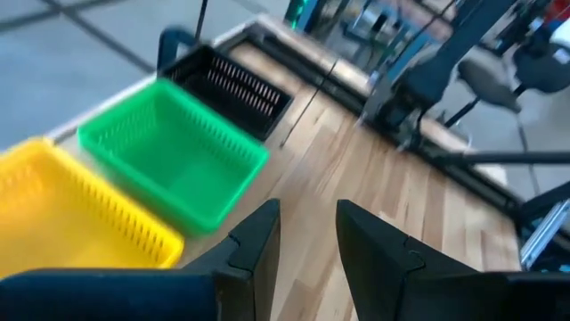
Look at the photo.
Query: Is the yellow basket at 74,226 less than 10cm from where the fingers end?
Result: No
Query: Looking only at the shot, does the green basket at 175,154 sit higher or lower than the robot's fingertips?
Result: Higher
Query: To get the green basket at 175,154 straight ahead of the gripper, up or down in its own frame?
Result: down
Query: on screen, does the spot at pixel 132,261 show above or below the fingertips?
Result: Below
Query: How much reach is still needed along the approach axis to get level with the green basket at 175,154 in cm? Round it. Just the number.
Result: 25
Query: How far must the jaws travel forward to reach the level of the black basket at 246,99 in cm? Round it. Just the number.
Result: 37
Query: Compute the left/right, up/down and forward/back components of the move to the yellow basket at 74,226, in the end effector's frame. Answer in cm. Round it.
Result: 22 to the left / 10 down / 15 forward
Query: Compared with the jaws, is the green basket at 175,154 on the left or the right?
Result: left
